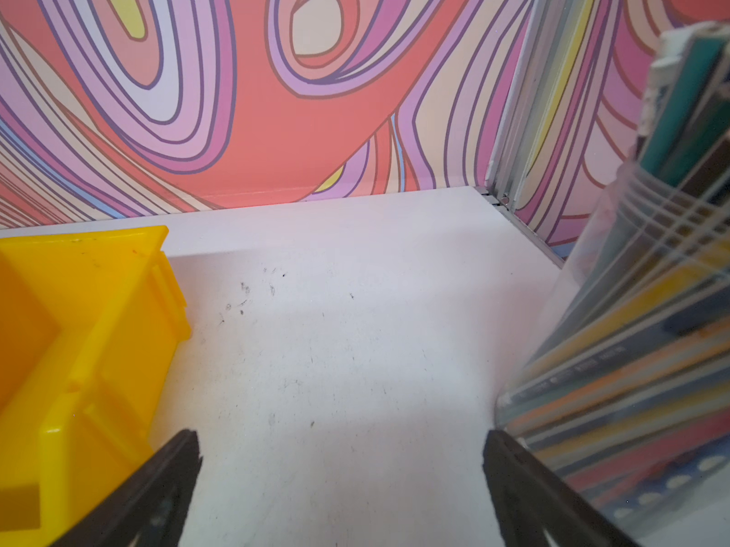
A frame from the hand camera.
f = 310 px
How far does the camera sit from point (521,516)? Use mm.
Depth: 85 millimeters.
How far does the camera sit from point (420,433)? Use mm.
Depth: 191 millimeters.
How far does the camera sit from point (471,391)? Use mm.
Depth: 214 millimeters.
How far does the camera sit from point (50,444)? Use mm.
Depth: 111 millimeters.
How far does the camera sit from point (373,308)? Use mm.
Depth: 268 millimeters.
How far does the camera sit from point (420,526)? Use mm.
Depth: 156 millimeters.
Estimate the real-world distance between point (471,391) and point (373,308). Use mm.
Around 96 millimeters.
